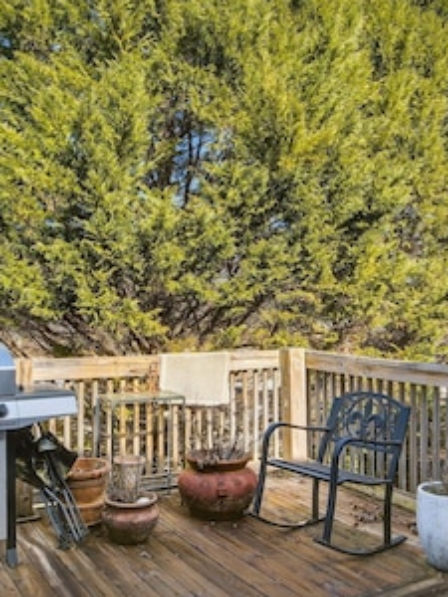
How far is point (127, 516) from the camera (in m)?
3.469
